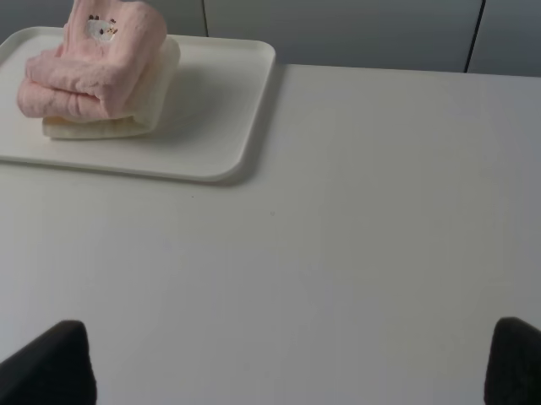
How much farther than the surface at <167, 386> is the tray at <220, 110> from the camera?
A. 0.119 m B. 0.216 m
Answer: B
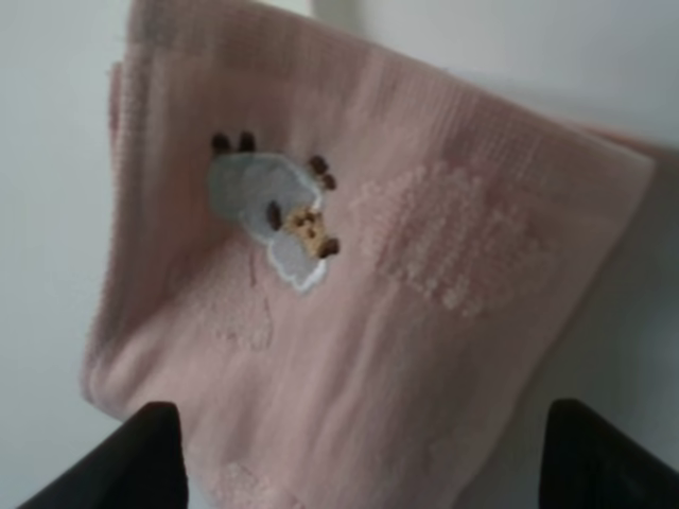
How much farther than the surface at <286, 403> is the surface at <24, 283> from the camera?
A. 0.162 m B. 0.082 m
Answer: A
